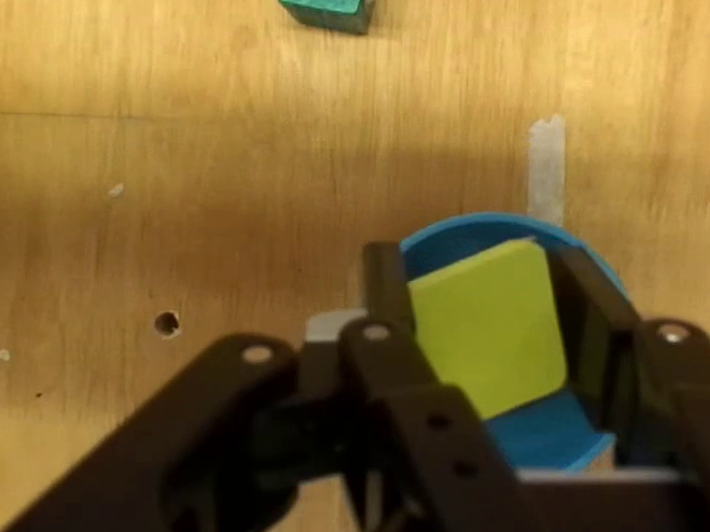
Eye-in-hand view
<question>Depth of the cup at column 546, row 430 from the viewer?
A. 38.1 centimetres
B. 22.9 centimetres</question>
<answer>B</answer>
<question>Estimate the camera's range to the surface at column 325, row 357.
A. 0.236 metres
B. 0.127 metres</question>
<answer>B</answer>
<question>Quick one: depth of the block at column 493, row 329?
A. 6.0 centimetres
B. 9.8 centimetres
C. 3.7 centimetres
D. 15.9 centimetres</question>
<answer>D</answer>
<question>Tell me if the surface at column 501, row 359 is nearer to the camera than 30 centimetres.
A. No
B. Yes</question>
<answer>B</answer>
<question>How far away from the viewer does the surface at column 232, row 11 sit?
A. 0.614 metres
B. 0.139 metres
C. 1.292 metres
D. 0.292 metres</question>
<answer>D</answer>
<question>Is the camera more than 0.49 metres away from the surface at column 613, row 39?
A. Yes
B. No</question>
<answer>B</answer>
